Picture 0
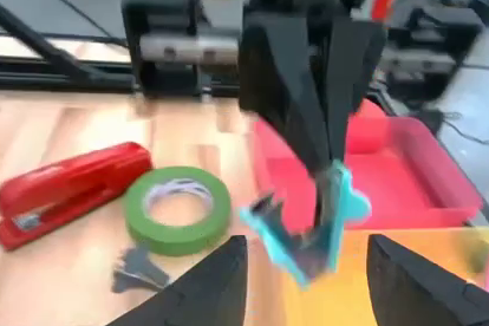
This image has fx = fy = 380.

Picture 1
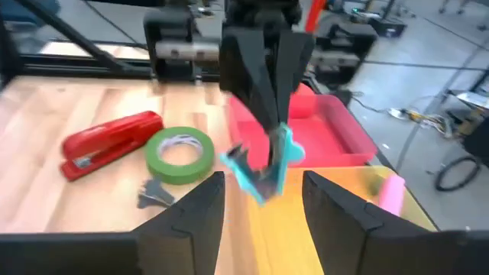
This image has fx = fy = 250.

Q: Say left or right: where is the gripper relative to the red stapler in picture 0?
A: right
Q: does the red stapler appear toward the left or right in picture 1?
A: left
